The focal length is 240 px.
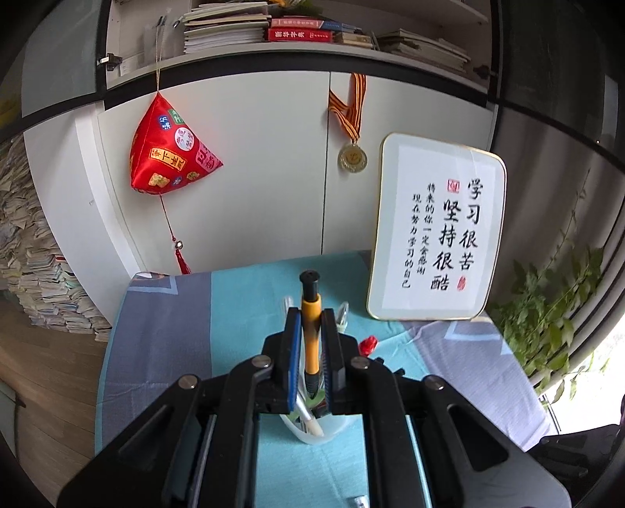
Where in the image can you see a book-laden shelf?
(313, 47)

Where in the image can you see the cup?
(313, 432)

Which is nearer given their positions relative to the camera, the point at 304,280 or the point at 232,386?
the point at 232,386

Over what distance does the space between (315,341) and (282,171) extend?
1.472 feet

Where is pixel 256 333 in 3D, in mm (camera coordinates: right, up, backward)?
(-73, -99, -288)

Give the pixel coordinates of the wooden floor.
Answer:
[43,375]

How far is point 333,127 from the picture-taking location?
461 mm

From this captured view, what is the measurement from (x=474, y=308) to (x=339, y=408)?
1.066ft

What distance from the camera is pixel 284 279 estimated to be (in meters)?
0.37

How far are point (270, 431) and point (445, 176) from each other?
352 millimetres

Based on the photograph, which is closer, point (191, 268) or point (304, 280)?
point (304, 280)

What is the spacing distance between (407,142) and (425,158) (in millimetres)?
29

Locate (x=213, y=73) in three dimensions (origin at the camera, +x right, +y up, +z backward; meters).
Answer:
(-0.195, 0.355, -0.336)

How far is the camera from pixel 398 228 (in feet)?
0.90

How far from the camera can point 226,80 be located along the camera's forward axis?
348 millimetres

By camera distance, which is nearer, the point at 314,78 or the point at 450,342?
the point at 450,342

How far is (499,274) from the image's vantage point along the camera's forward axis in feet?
2.10

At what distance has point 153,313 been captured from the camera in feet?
0.96

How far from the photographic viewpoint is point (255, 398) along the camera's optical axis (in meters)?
0.07

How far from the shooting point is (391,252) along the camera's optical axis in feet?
0.93
